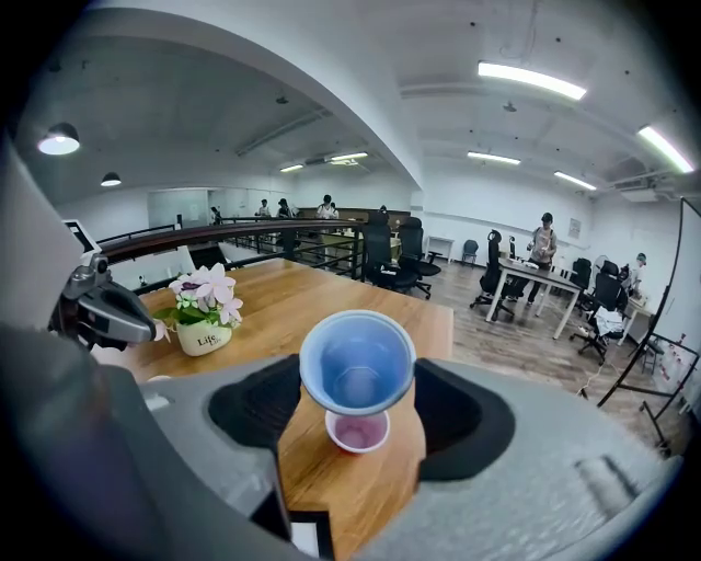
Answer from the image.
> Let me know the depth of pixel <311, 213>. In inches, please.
243.9 inches
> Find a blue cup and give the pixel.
<358, 367>
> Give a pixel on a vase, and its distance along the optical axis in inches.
<205, 339>, 10.7 inches
